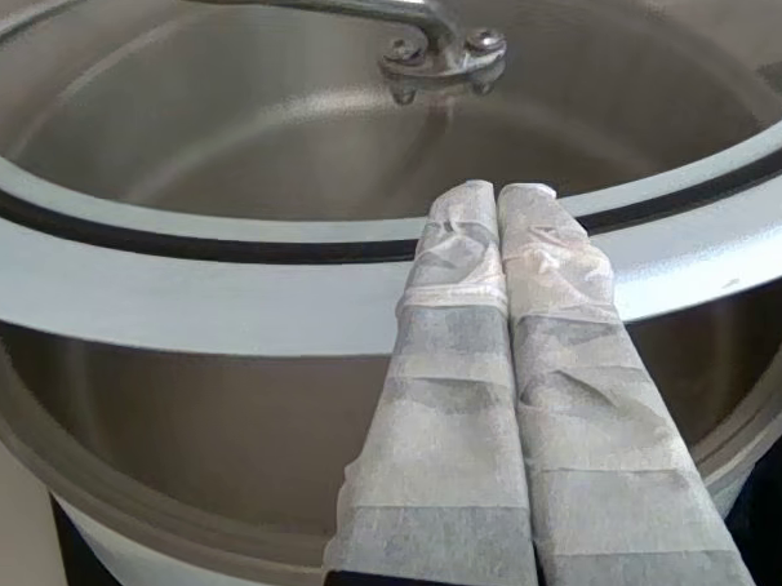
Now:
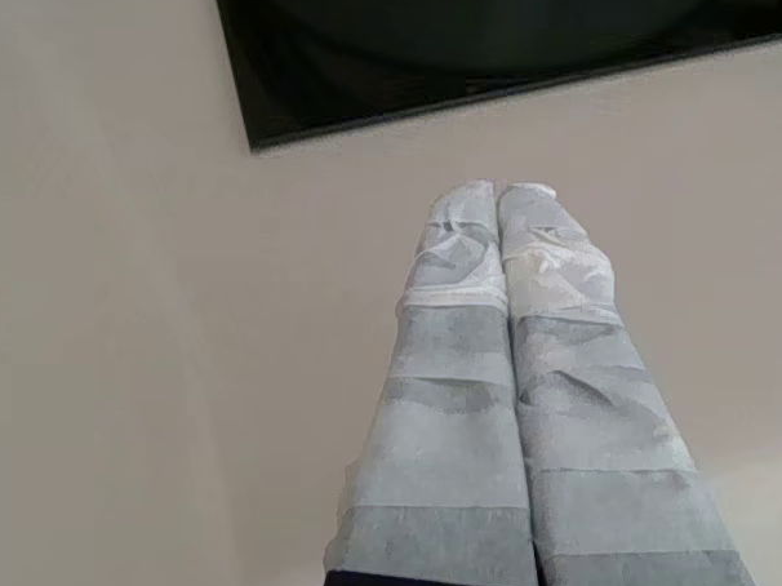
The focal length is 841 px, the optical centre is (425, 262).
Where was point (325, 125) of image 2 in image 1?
out of view
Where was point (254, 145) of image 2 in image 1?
out of view
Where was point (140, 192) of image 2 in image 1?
out of view
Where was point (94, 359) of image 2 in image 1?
out of view
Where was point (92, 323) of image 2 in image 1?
out of view
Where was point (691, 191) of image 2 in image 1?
out of view
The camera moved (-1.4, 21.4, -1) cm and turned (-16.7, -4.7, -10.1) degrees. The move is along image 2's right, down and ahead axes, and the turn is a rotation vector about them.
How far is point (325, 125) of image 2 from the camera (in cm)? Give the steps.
Match in image 1: out of view, so can't triangulate
Depth by eye ≈ 28.9 cm
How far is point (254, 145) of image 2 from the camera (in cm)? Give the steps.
Match in image 1: out of view, so can't triangulate
Depth by eye ≈ 28.3 cm
